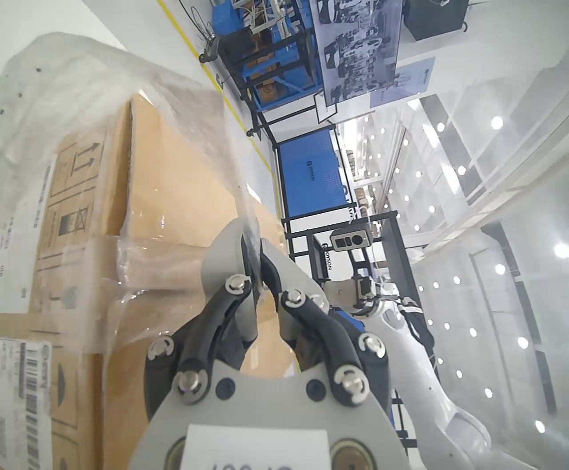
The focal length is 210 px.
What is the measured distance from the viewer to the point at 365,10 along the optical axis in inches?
68.12

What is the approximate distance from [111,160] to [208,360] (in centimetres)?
10.5

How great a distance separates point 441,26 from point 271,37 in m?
2.29

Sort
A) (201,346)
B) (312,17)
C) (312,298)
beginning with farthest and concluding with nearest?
(312,17) > (312,298) > (201,346)

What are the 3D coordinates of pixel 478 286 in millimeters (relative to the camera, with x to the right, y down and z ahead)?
(4280, 982, 4162)

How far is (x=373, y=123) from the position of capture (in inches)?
170.30

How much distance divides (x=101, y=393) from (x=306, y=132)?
163.85 inches

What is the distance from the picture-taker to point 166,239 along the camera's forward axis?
4.67 inches

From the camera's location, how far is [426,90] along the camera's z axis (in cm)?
308.3

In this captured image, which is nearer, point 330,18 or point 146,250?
point 146,250

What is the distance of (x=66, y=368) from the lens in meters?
0.08

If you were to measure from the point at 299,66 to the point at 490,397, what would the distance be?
6519 mm

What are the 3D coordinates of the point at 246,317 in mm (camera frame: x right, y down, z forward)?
(-11, 33, 90)

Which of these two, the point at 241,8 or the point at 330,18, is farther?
the point at 241,8

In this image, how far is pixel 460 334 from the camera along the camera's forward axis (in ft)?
14.95

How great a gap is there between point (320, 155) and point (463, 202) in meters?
3.10

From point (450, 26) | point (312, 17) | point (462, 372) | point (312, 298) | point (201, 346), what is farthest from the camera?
point (462, 372)

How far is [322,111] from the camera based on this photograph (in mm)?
2895

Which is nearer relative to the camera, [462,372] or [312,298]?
[312,298]

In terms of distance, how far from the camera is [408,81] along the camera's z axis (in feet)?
9.63

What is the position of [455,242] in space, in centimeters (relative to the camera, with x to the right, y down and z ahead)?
(427.5, 8.8, 475.2)

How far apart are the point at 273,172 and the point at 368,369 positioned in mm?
3660

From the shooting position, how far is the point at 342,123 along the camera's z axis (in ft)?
12.23
